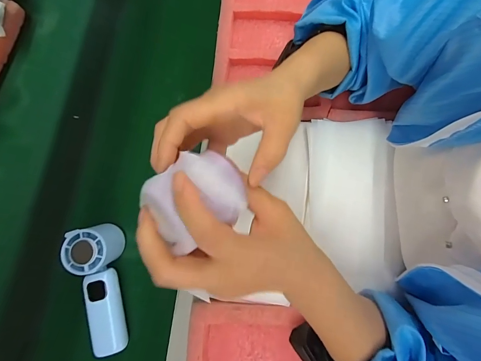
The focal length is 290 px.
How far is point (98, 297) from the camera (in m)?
0.35
